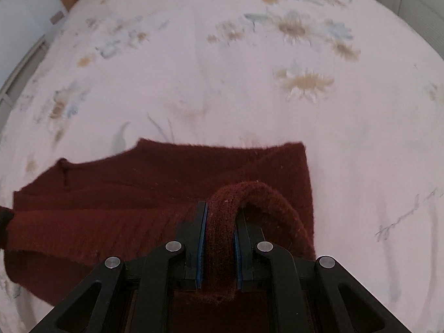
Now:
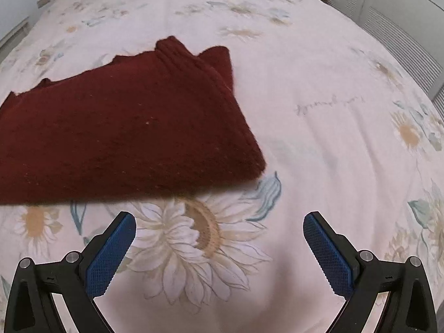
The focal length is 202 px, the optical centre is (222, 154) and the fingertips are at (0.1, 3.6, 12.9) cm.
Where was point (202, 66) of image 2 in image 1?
[279, 214]
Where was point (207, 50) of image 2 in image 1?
[275, 155]
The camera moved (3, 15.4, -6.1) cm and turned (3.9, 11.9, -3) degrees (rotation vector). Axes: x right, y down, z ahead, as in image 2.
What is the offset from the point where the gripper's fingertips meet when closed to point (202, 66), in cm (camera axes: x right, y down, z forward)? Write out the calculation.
Same point in image 1: (279, 214)
Lens distortion: small
Without the rotation = (279, 214) rotated by (-3.9, -11.9, 3) degrees = (233, 229)
Disparity in y = 229 - 66 = 163 px
Pixels from centre = 229 - 154 = 75 px
Depth = (focal length · move down - pixels from centre · move ahead) / disparity = (202 · 15.4 - 75 · (-6.1)) / 163 = (3110.8 - (-457.5)) / 163 = 3568.3 / 163 = 21.9 cm
Right of the camera ≈ -2.3 cm
Down from the camera ≈ -10.3 cm
From the fingertips = (right, down, depth) - fingertips = (-2.3, -10.3, 21.9) - (0.1, 3.6, 12.9) = (-2.4, -13.9, 9.0) cm
Is that point where the fingertips would close? no
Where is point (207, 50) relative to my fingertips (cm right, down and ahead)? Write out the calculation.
Same point in image 1: (275, 155)
Lens distortion: too large to triangulate
Depth ≈ 24.7 cm
Right of the camera ≈ -2.0 cm
Down from the camera ≈ -14.1 cm
From the fingertips = (right, down, depth) - fingertips = (-2.0, -14.1, 24.7) - (0.1, 3.6, 12.9) = (-2.1, -17.7, 11.8) cm
Is that point where the fingertips would close? no
